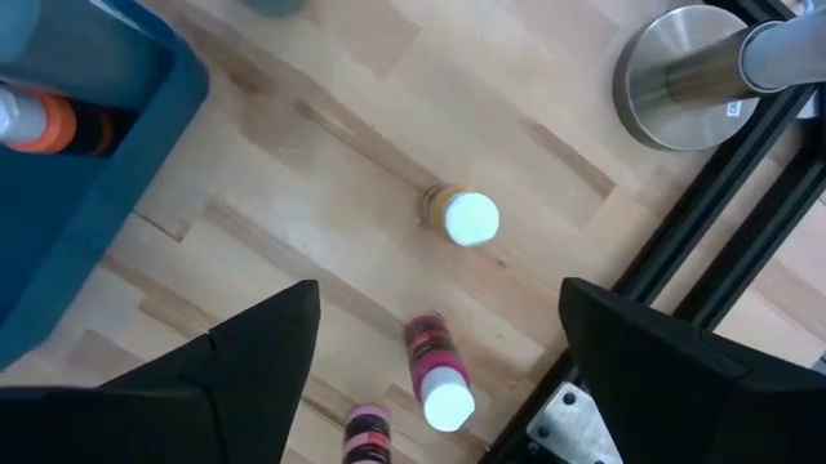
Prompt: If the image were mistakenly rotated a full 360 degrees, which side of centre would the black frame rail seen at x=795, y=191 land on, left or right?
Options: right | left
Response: right

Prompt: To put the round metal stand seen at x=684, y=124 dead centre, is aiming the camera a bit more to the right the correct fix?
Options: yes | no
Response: yes

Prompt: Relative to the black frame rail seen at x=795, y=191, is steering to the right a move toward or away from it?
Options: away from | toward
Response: toward

